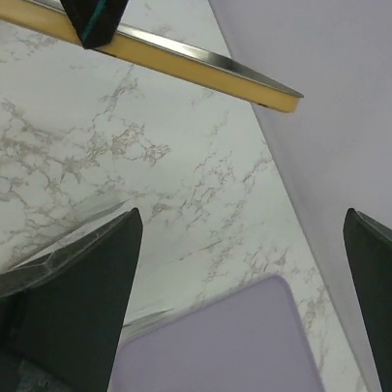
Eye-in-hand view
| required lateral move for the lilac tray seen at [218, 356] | Left. |
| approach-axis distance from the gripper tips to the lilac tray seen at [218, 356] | 5 cm. |
